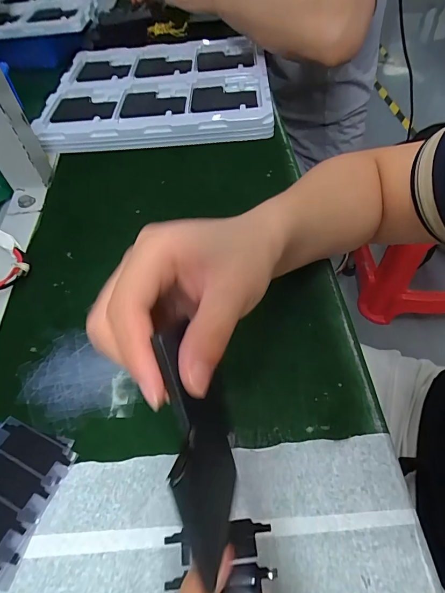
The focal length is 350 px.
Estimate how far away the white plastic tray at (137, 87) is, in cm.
53.2
